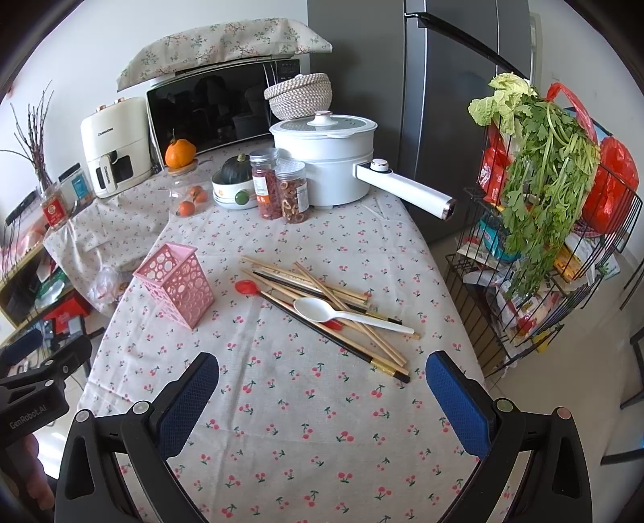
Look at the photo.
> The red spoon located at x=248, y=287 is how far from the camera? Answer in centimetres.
38.2
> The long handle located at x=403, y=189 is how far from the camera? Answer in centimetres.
40.1
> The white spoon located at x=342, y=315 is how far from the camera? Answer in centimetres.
31.9
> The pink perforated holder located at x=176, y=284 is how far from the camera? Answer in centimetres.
28.2
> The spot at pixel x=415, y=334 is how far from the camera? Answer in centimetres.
30.5
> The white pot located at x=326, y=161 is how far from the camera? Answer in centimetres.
43.8
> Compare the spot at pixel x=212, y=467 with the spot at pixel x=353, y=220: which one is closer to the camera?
spot at pixel x=212, y=467
